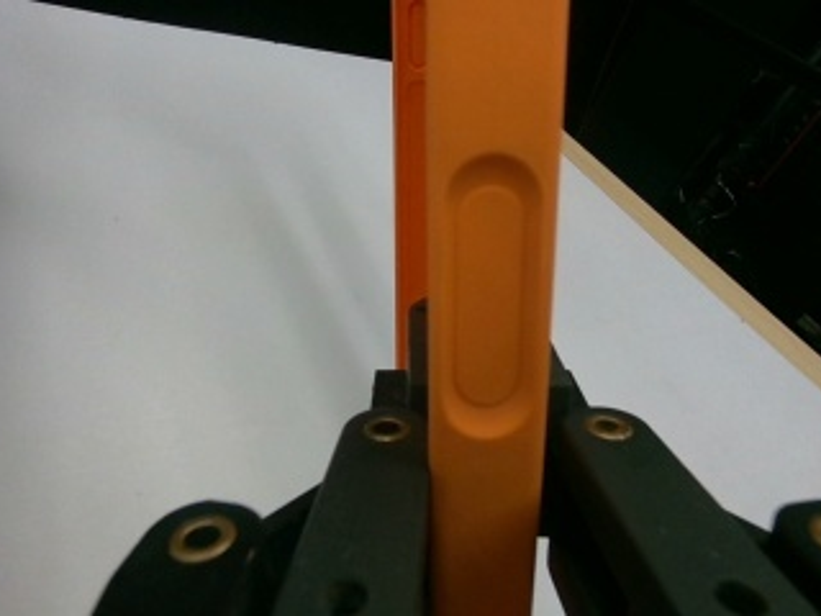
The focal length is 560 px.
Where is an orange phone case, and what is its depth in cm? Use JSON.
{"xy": [493, 83], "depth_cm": 5.2}
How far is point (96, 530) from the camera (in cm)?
17.6
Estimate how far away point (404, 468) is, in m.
0.068
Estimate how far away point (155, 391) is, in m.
0.219
